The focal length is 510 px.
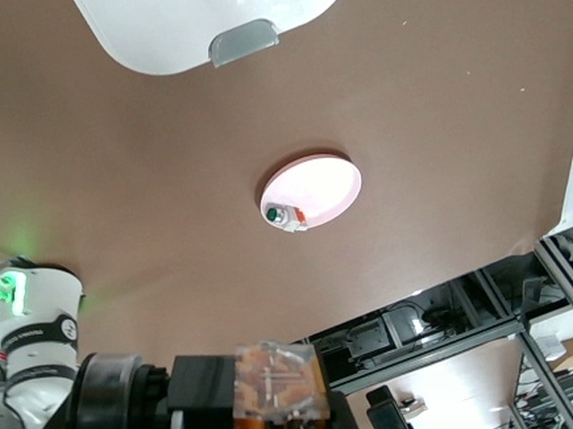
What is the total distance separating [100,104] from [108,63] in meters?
0.061

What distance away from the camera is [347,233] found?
41.74 inches

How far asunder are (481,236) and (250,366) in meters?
1.192

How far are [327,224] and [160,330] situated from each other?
1.554 ft

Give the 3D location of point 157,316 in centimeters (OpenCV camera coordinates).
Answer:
(-28.7, 22.7, 110.4)

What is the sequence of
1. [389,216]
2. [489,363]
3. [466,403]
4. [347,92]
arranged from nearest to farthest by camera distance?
1. [347,92]
2. [389,216]
3. [489,363]
4. [466,403]

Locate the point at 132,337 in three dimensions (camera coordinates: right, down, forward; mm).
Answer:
(-358, 286, 1147)

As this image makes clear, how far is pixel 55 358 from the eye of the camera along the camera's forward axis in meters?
0.780

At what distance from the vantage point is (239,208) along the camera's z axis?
901mm

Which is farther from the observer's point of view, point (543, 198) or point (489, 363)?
point (489, 363)

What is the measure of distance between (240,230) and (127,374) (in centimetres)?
82.5

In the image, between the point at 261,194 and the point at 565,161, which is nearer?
the point at 261,194

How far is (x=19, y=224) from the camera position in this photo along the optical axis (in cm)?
77.2

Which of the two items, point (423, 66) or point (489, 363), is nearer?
point (423, 66)

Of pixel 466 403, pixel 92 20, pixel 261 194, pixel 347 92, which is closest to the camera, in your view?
pixel 92 20

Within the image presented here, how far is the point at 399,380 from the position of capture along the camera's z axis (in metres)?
1.943

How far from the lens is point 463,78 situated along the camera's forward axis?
81.5 centimetres

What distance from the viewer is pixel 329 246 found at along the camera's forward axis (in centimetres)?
108.3

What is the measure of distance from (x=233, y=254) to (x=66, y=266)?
1.035 feet

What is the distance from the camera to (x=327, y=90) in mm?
751

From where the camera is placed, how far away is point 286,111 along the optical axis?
2.492 feet

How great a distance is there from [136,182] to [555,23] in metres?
0.659

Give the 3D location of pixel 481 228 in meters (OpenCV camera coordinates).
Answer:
(0.440, 0.033, 1.204)
